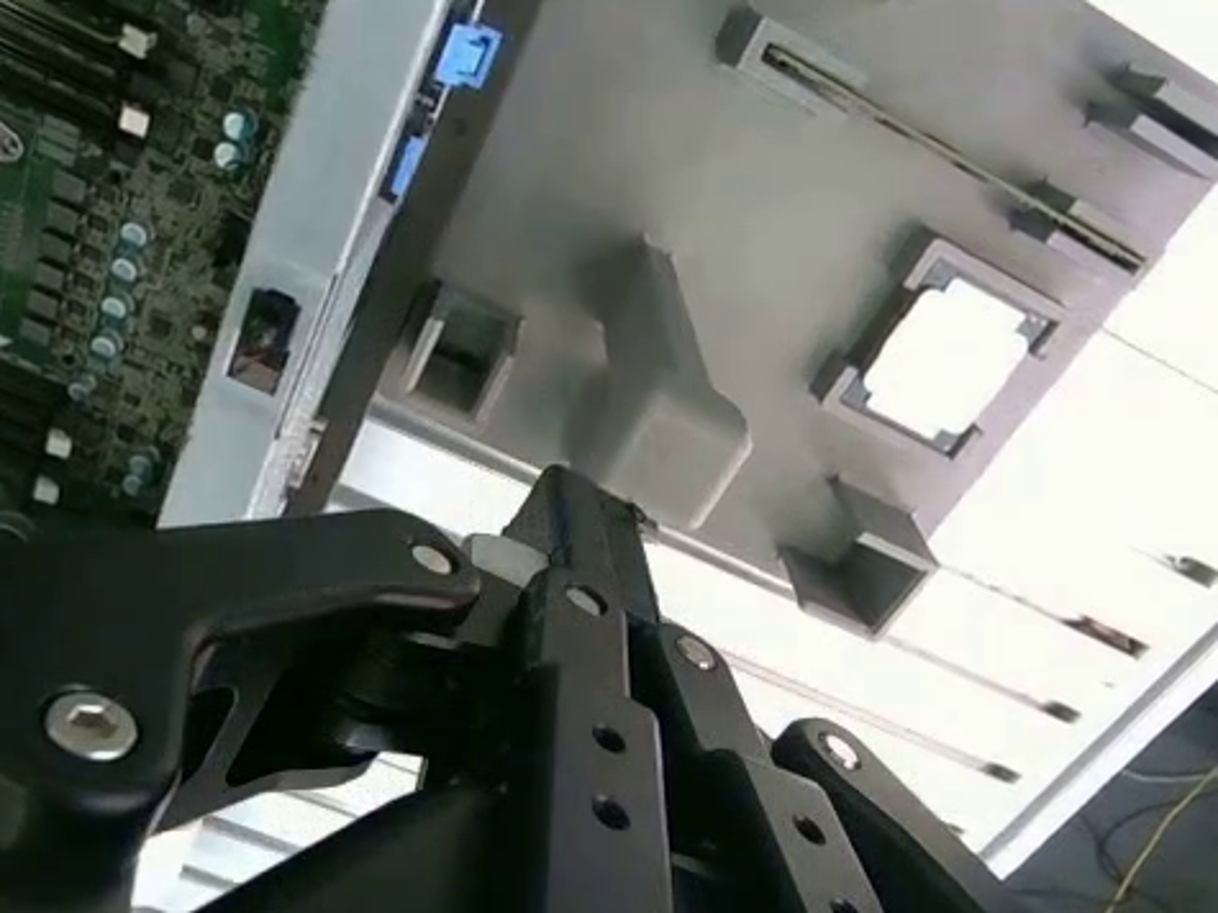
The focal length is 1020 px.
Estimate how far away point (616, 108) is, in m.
0.312
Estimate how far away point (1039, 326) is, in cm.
33.2
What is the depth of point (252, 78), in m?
0.302
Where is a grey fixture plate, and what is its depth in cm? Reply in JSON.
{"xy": [785, 211], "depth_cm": 32.7}
